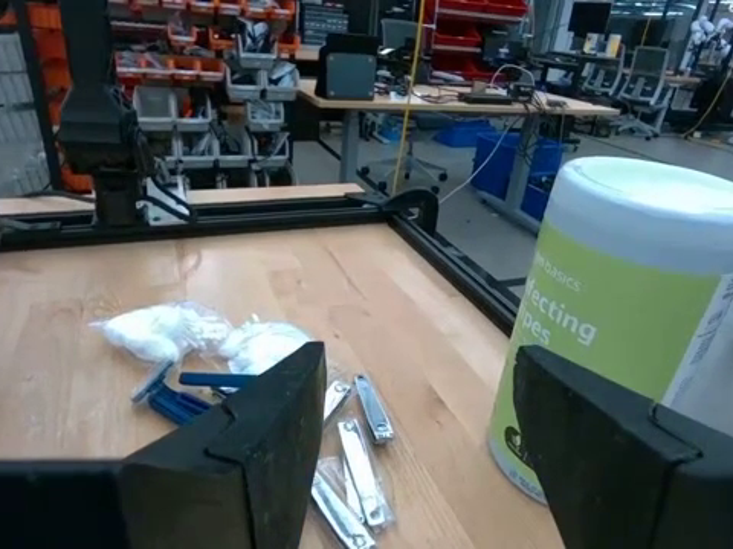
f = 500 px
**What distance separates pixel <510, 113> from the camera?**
256.6 cm

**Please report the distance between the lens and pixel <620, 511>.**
6.7 cm

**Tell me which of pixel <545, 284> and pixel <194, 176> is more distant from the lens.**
pixel <194, 176>

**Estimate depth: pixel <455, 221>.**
308.5 cm

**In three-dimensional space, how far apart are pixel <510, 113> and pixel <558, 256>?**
252.7 cm

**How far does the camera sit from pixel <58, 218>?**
61.7 cm

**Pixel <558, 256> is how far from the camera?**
27.0 cm

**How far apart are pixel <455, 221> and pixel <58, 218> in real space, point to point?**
265.6 cm

